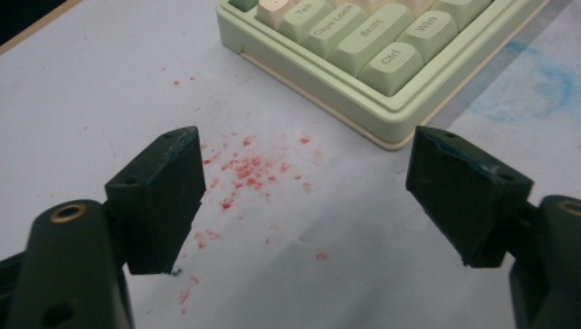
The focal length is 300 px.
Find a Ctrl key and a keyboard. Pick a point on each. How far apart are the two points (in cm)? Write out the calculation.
Ctrl key: at (396, 65), depth ≈ 12.1 cm
Keyboard: at (378, 58), depth ≈ 12.5 cm
Gap in the image plane ≈ 0.7 cm
Depth gap = 12.5 − 12.1 = 0.4 cm
Straight-line distance = √(gap in the image plane² + depth gap²) = √(0.7² + 0.4²) = 0.8 cm
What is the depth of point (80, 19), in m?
0.299
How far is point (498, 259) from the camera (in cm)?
7.8
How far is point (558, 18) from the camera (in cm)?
14.5
